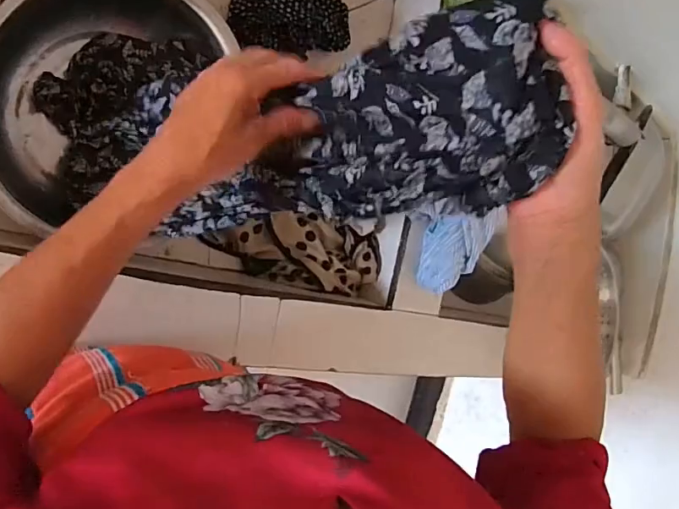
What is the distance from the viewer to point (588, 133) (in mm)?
248

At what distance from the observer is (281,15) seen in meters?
0.680

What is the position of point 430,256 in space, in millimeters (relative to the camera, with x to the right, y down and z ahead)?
(127, 3, 717)

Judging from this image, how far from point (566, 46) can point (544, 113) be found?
0.041m

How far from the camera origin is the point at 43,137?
567mm

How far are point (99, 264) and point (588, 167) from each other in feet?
0.941

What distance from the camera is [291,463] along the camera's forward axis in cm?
22.4

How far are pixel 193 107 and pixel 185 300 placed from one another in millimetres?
305

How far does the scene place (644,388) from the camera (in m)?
1.179

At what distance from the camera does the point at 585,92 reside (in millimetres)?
242

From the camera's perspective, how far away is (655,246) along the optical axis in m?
1.190

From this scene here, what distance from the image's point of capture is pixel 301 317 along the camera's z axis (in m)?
0.659

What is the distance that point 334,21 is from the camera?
715 millimetres

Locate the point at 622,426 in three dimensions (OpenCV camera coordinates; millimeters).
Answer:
(748, 436, 1148)

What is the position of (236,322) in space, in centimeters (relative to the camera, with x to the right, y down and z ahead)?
(-12.2, 8.2, 61.0)
